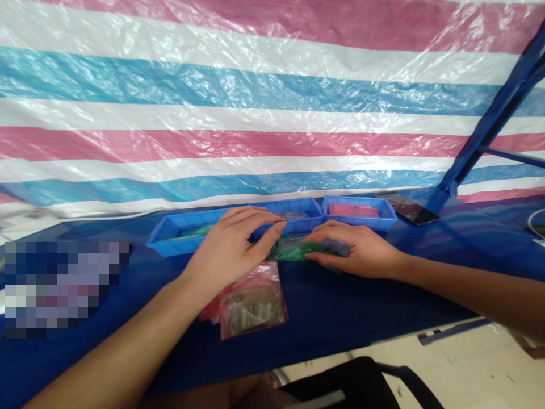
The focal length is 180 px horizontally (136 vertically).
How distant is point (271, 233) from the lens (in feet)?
0.866

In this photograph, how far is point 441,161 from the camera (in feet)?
1.422

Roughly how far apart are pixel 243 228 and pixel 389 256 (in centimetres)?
19.3

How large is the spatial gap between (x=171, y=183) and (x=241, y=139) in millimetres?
208

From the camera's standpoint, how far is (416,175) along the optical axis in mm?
480

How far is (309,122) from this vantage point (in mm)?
417

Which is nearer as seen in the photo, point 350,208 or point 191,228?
point 350,208

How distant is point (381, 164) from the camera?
475 millimetres

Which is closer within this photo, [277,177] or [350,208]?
[350,208]

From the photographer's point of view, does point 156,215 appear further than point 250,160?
Yes

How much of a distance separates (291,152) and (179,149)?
23.6 cm

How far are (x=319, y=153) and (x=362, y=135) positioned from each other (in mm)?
122

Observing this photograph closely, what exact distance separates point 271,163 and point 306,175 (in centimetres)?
10.5

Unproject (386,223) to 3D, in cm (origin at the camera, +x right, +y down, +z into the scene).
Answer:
(22.6, 5.0, 32.7)

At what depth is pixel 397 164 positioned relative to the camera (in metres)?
0.469

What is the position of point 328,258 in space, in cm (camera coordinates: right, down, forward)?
(7.6, 9.8, 24.1)

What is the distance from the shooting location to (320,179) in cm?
51.5

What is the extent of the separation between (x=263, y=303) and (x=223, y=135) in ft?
1.385

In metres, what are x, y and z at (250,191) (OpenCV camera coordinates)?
(-0.054, -0.046, 0.517)

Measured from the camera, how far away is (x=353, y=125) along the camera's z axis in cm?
42.2

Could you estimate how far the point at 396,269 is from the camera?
8.04 inches
